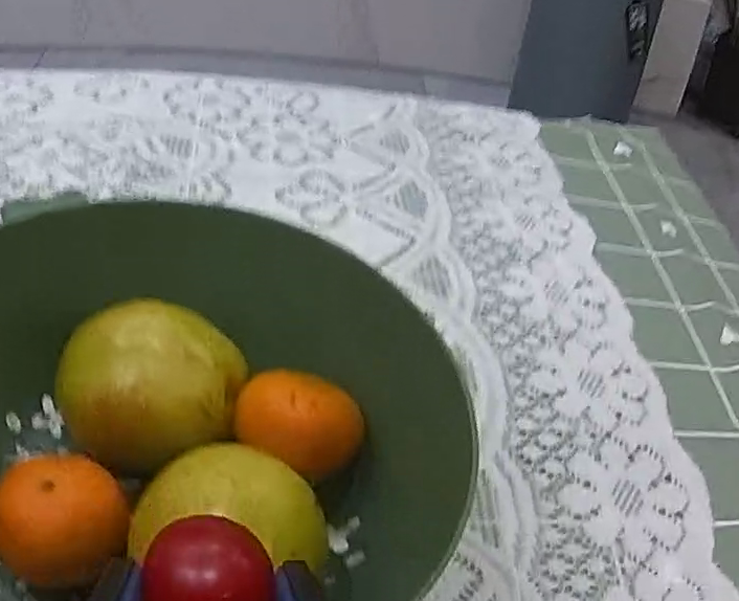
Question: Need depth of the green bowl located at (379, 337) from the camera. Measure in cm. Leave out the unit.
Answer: 26.8

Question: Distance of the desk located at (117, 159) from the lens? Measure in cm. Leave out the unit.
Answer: 45.3

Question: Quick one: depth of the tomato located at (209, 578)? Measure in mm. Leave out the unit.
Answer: 134

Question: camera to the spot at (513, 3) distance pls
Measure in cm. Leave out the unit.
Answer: 153.0

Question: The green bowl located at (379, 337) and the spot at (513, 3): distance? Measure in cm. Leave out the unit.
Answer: 144.1

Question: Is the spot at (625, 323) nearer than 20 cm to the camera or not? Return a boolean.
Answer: False

